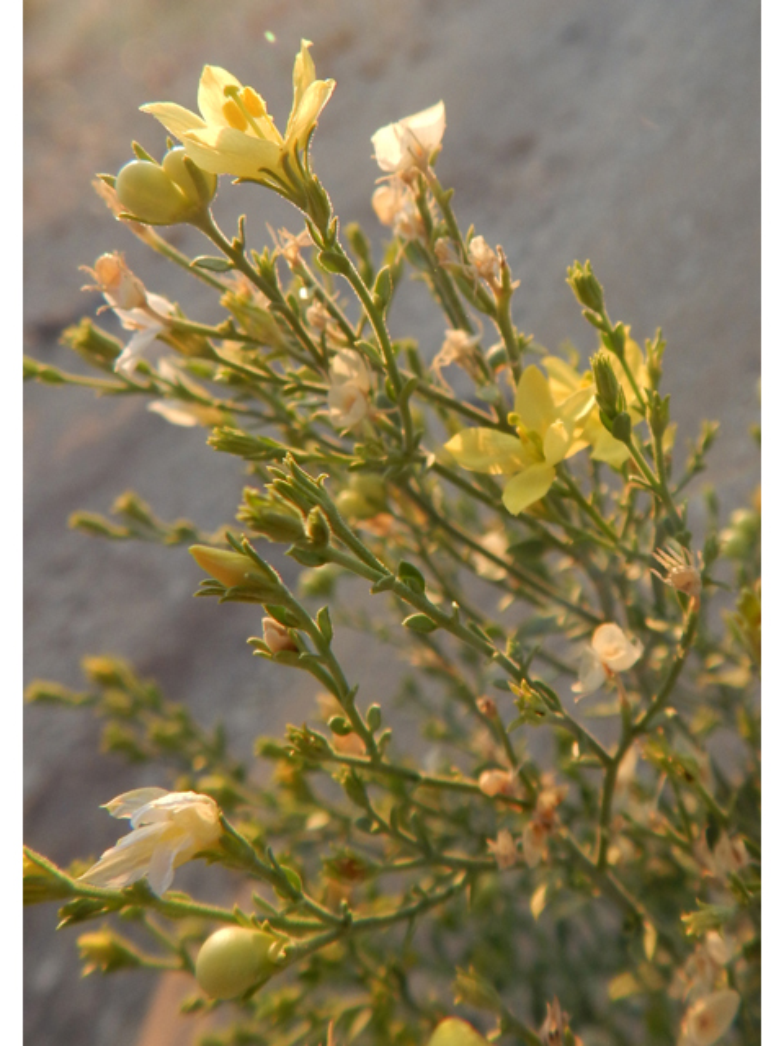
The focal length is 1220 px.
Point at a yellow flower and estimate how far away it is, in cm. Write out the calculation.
Location: (245, 121)
Endpoints: (170, 133), (325, 103)
Size in pixels = sqrt((325 - 170)**2 + (133 - 103)**2) = 158 px
Real size ~ 1.3 cm
Distance = focal length * real size / size in pixels = 1220 * 1.3 / 158 = 10.0 cm
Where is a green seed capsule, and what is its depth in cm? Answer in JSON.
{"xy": [234, 961], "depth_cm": 9.6}
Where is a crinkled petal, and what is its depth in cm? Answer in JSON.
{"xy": [231, 152], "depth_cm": 9.7}
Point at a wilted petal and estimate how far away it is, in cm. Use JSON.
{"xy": [410, 139], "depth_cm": 11.9}
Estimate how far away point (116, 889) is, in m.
0.100
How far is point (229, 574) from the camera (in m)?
0.096
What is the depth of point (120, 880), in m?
0.098
